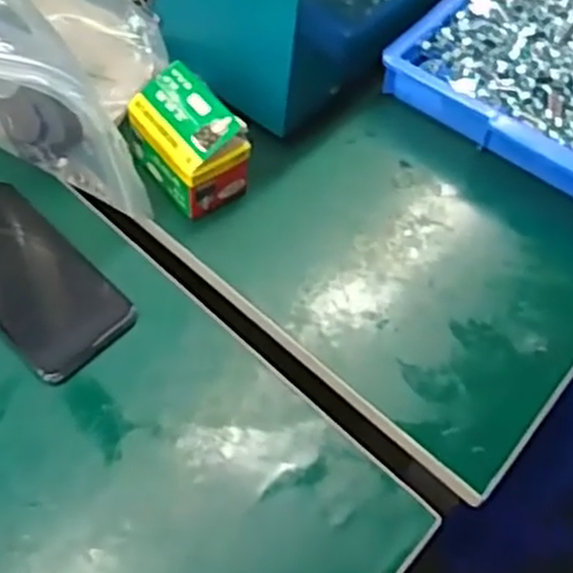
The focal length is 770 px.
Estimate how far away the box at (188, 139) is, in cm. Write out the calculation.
Edges: (143, 86), (240, 196)
Actual size ≈ 10.6 cm
Apparent size = √((240 − 143)² + (196 − 86)²) = 147 px
Distance from the camera = focal length × actual size / apparent size = 770 × 10.6 / 147 = 55.5 cm
